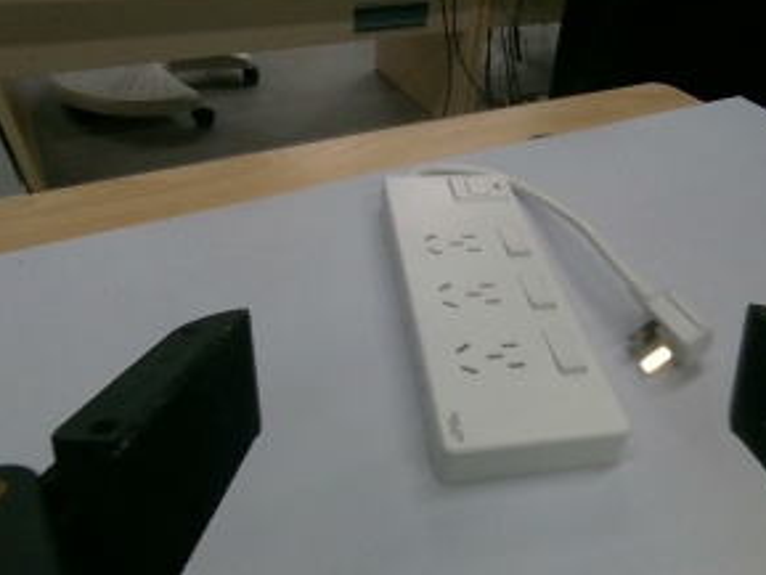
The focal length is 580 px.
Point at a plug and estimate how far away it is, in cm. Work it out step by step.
Location: (671, 337)
Edge pixels: (639, 362), (689, 311)
Apparent span = sqrt((689 - 639)**2 + (362 - 311)**2) = 71 px
Actual span ~ 3.9 cm
Depth = focal length * actual span / apparent span = 580 * 3.9 / 71 = 31.9 cm
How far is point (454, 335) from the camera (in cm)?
28.1
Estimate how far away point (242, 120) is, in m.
1.789
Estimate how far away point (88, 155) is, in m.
1.559
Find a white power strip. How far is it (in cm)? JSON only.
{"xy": [523, 414], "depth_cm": 25.0}
